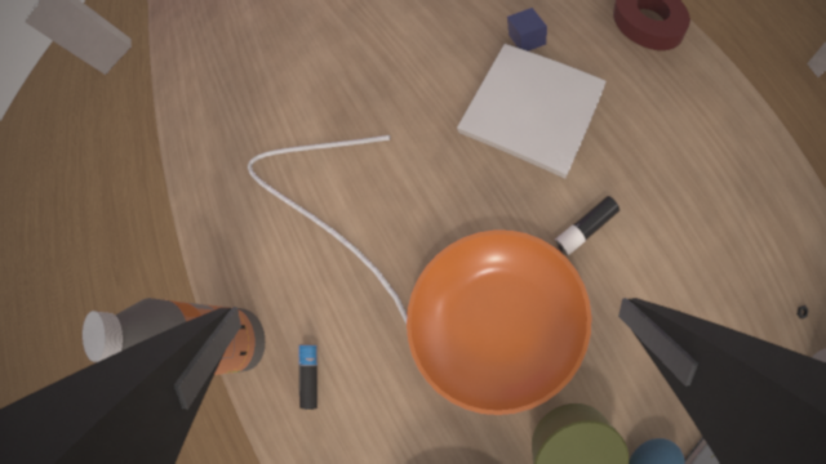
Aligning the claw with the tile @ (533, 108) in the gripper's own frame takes 0.093 meters right and 0.059 meters up.
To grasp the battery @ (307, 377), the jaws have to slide left.
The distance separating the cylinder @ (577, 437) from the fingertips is 0.153 meters.
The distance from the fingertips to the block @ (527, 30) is 0.271 meters.
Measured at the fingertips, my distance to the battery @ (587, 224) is 0.187 meters.
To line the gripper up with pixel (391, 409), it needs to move 0.016 meters left.
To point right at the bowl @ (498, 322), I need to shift 0.057 meters right and 0.083 meters down.
